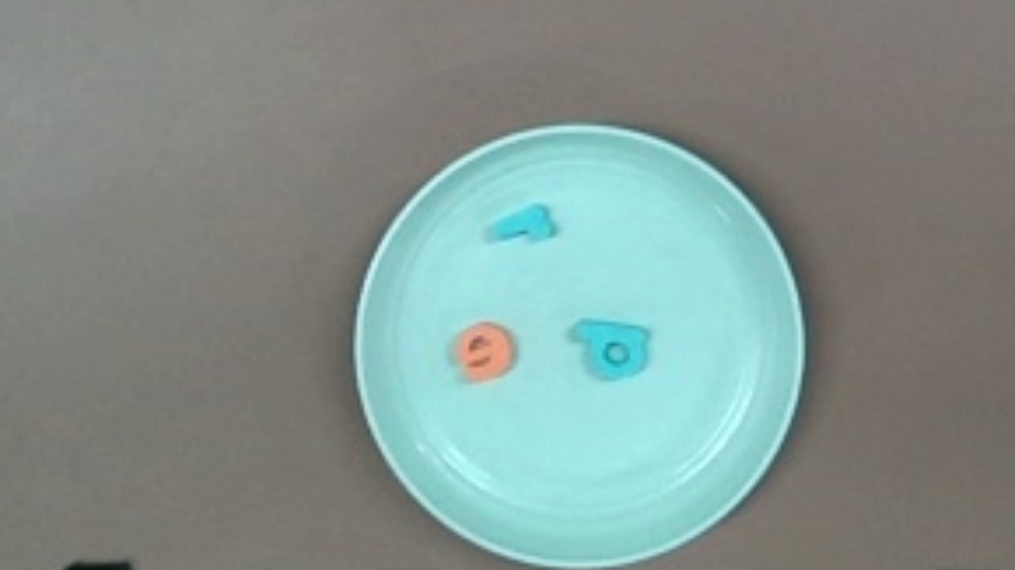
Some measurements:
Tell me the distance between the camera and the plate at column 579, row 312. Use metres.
0.622m
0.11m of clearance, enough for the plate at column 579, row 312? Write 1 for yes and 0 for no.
0
